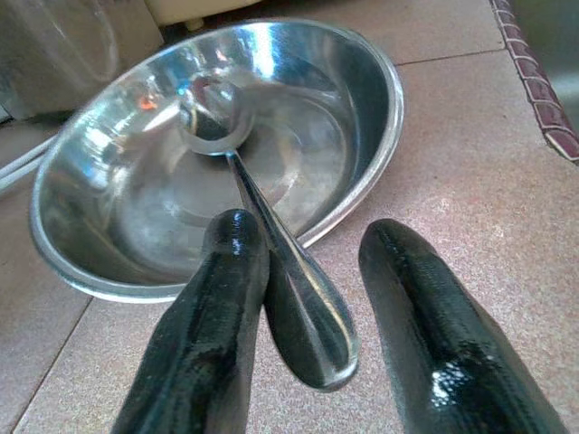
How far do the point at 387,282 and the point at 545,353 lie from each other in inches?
2.54

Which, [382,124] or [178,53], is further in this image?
[178,53]

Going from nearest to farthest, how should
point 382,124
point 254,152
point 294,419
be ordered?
1. point 294,419
2. point 382,124
3. point 254,152

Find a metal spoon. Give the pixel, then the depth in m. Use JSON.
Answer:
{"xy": [272, 244], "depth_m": 0.103}

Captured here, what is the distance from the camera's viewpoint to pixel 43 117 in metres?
0.300

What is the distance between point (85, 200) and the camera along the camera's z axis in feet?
0.615

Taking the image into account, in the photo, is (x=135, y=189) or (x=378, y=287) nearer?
(x=378, y=287)

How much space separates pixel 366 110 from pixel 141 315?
0.452ft

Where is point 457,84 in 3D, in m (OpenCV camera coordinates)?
(0.090, -0.072, 0.194)

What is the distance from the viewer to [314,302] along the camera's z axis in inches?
3.19

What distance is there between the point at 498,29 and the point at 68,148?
0.840 feet

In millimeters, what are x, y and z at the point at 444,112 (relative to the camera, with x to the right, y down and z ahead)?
(78, -53, 183)

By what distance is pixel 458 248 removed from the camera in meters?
0.136

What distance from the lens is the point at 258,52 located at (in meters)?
0.206

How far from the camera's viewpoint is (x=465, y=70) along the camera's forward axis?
0.658 ft

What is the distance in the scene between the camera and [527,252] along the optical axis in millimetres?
126

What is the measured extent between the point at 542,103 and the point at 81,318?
0.777 ft

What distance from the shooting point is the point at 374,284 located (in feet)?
0.297
